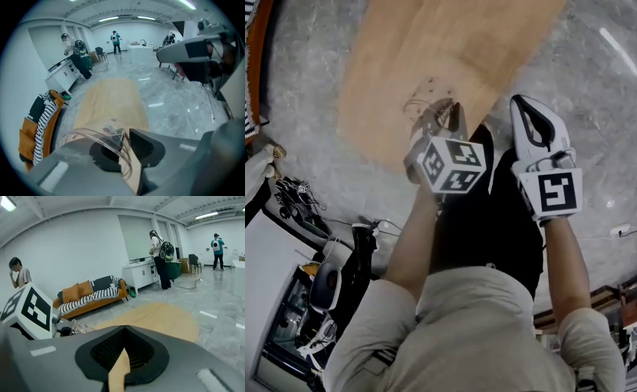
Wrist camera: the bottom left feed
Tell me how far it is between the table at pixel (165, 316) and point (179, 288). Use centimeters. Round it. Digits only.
173

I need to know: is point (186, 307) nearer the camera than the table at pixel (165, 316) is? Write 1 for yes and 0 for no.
0

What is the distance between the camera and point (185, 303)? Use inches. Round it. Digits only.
45

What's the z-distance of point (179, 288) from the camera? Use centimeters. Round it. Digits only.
172

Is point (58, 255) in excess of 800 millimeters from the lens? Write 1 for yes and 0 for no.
1

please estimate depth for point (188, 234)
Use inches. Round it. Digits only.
113

